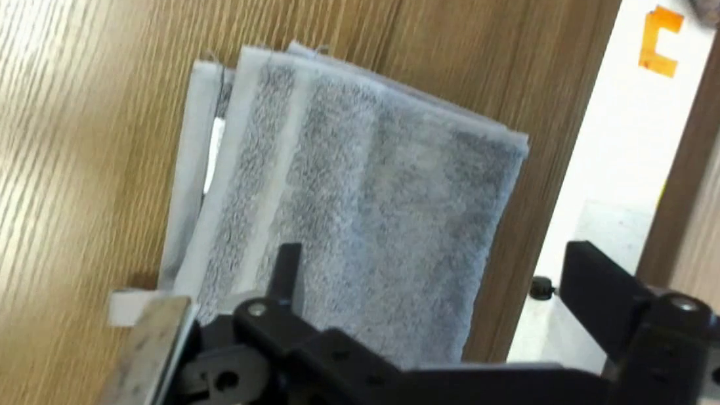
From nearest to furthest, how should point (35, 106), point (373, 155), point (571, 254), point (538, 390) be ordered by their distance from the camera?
1. point (538, 390)
2. point (571, 254)
3. point (35, 106)
4. point (373, 155)

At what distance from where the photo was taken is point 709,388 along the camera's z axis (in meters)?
0.115

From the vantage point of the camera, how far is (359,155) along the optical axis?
0.274 m

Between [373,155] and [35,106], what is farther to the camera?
[373,155]

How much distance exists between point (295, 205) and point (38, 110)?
13.2 cm

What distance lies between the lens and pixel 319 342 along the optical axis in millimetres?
94

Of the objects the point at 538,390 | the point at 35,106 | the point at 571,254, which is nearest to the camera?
the point at 538,390

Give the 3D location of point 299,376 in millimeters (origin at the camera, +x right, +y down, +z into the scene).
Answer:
(-11, 33, 90)

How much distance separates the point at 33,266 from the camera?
238mm

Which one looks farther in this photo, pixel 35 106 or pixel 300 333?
pixel 35 106

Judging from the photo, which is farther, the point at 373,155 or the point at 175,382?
the point at 373,155

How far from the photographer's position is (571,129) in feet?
1.043

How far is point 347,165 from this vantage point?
272 millimetres

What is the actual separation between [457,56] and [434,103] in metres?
0.031

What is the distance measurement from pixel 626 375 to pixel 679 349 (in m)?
0.017

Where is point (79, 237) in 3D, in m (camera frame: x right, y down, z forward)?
(-0.142, 0.018, 0.242)

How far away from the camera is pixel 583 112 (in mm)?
318

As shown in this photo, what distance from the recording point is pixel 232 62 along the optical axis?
251mm

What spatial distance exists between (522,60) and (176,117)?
20.6 cm

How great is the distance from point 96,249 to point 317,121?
13.3 cm

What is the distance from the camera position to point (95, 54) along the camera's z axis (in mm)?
232

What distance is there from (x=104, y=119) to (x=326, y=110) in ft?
0.368

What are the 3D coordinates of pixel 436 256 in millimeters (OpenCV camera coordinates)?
(48, 34, 302)
